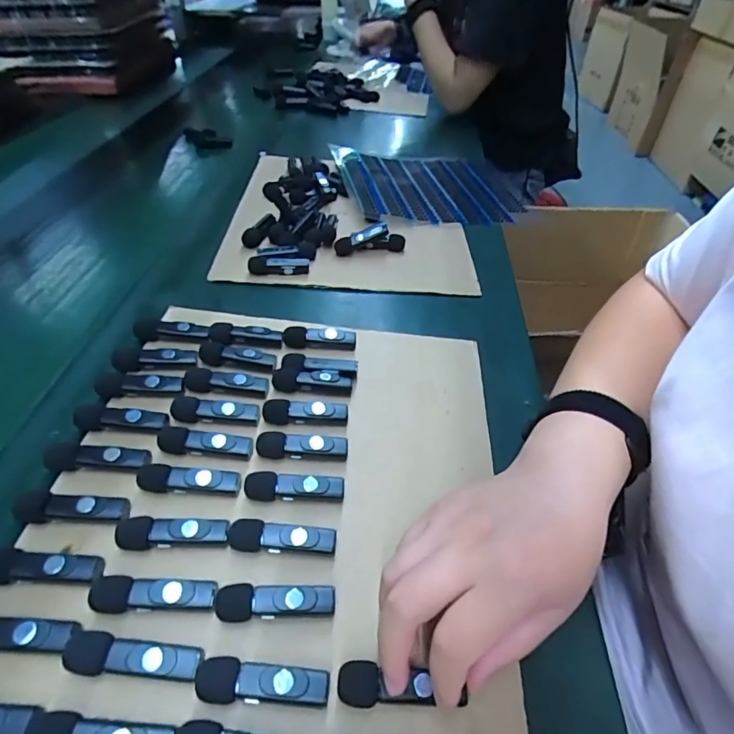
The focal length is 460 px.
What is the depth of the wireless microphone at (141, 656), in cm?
23.6
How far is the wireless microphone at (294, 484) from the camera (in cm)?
31.0
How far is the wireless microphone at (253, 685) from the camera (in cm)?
23.2
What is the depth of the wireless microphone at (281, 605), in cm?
25.9
